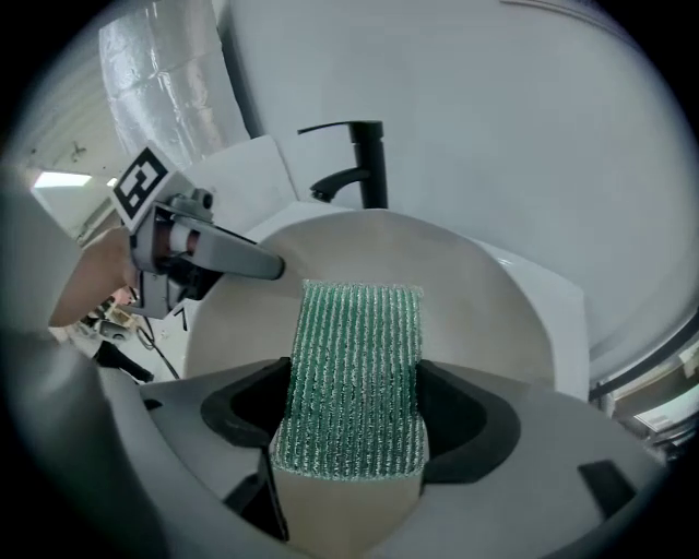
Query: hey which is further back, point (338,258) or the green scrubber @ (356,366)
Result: point (338,258)
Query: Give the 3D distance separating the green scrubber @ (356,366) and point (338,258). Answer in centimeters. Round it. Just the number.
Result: 13
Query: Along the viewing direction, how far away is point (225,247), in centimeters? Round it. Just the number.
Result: 11
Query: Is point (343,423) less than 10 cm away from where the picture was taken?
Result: Yes.
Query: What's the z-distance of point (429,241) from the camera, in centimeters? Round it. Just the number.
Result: 18
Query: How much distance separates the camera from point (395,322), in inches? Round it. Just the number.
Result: 4
